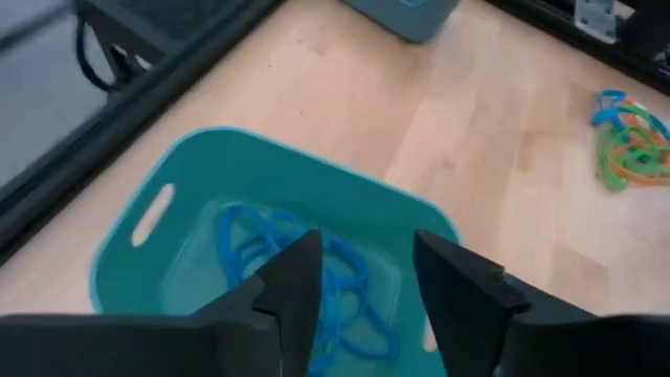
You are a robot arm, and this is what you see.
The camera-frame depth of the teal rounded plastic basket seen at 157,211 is 171 millimeters.
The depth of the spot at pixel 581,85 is 375 millimeters.
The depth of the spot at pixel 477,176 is 276 millimeters.
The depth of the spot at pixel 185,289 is 184 millimeters.
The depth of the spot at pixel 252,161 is 187 millimeters.
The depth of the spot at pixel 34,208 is 174 millimeters.
